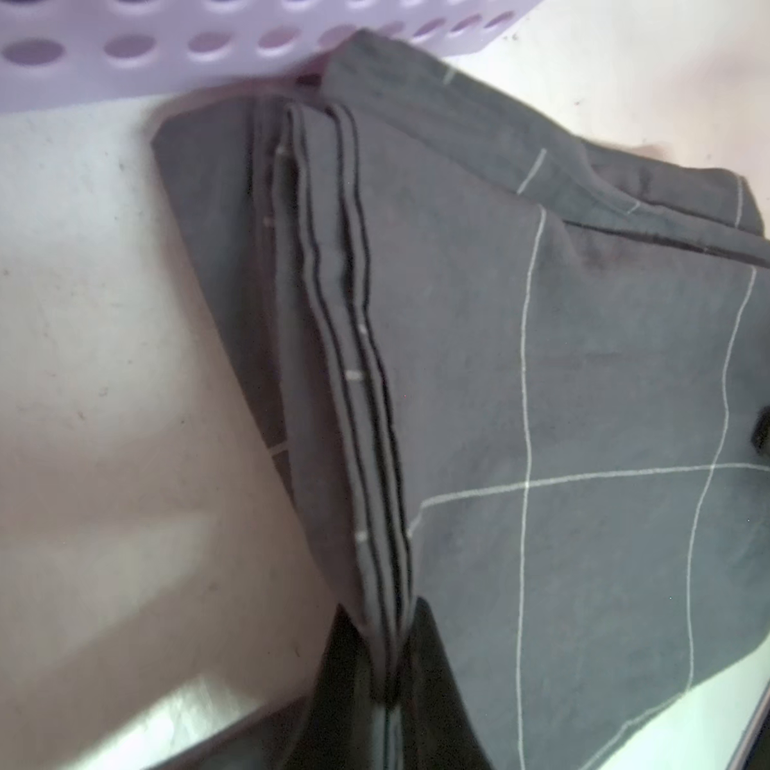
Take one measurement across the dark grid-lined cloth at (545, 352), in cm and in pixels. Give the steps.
Actual size ~ 22.2 cm
Edge pixels: (404, 45), (697, 682)
Size in the image = sqrt((697 - 404)**2 + (682 - 45)**2) = 701 px
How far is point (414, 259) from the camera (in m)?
0.09
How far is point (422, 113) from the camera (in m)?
0.10
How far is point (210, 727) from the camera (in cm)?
10.5
